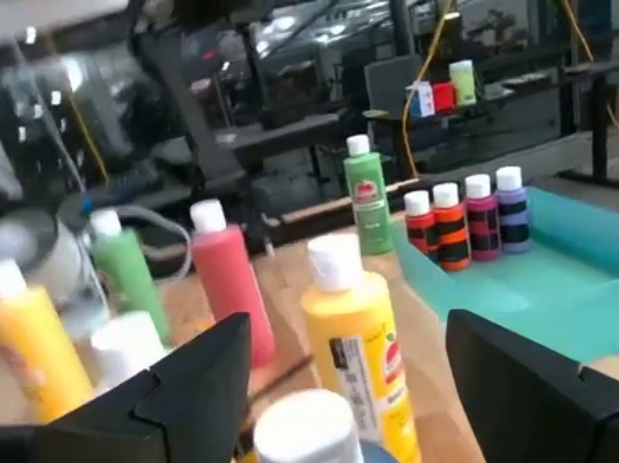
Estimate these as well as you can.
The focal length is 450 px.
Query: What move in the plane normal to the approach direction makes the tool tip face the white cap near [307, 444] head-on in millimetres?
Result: 13 mm left / 38 mm down
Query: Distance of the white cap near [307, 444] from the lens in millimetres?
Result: 123 mm
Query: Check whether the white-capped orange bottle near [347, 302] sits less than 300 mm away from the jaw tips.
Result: yes
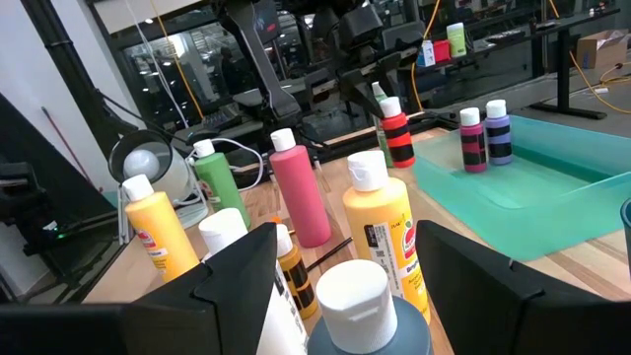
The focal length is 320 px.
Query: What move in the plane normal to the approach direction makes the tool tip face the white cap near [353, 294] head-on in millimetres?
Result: 0 mm right / 21 mm down
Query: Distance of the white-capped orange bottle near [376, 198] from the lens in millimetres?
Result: 227 mm
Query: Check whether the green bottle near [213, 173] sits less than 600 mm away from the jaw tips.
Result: yes
